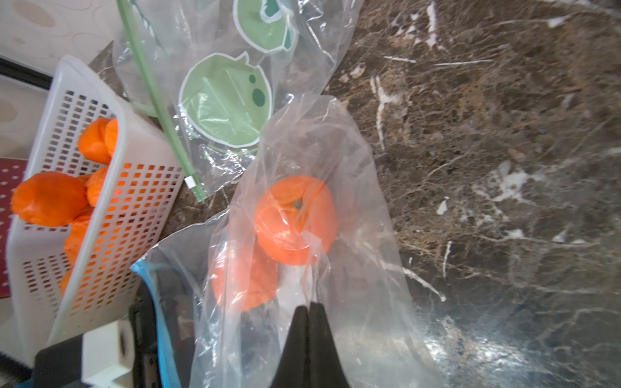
Q: Based on the photo, is the green label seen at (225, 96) too wide to grip with fingers that open to 4 cm? Write 1 for yes and 0 for no.
A: 1
Q: Toward which side of the frame must the orange seen at (91, 144) be moved to get to the green label? Say left or right.
A: right
Q: Down or up in the picture: which way must the white basket seen at (143, 182) go to end up at the green label?
A: up
